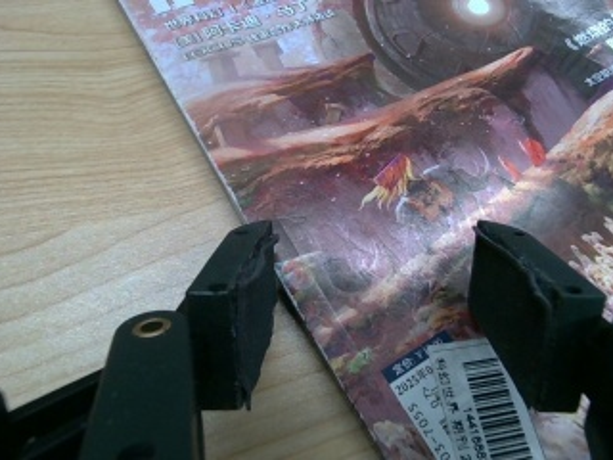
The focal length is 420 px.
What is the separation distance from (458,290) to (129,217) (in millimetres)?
91

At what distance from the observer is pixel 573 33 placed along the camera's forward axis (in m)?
0.162

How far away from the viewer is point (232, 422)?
0.314 ft

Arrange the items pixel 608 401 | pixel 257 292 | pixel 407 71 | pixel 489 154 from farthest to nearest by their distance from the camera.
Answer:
pixel 407 71 > pixel 489 154 > pixel 257 292 > pixel 608 401

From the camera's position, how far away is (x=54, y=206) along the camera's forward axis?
0.398 ft

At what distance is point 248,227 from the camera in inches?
3.71

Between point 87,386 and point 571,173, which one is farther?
point 571,173

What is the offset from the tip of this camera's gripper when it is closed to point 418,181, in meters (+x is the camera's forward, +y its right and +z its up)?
(0.004, 0.015, 0.022)

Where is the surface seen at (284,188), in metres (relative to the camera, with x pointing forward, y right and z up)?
(0.111, -0.006, 0.011)

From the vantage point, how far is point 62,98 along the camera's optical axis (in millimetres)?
141

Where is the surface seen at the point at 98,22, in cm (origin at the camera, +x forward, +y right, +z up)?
(16.0, -7.7, 7.8)

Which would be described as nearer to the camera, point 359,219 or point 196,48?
point 359,219

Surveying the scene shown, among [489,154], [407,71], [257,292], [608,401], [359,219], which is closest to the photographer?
[608,401]

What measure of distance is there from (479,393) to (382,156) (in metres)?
0.069

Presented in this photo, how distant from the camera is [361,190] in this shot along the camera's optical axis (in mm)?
113

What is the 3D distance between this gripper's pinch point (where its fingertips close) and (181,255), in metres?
0.051

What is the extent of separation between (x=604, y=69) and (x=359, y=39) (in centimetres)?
9.7

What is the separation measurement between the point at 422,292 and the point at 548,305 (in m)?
0.032

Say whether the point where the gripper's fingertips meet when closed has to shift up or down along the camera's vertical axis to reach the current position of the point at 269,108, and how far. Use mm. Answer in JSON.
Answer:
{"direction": "up", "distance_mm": 48}

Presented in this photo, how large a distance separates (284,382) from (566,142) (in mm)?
124

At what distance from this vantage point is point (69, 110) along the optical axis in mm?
139

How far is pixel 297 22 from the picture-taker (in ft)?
0.513

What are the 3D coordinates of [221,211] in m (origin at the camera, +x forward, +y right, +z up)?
(0.123, -0.024, 0.005)

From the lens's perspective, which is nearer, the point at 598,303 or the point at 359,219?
the point at 598,303

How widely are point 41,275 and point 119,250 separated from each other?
0.77 inches

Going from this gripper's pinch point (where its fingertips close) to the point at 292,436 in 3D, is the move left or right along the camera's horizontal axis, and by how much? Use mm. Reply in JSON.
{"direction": "left", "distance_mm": 20}

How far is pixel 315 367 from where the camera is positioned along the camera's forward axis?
4.02 inches
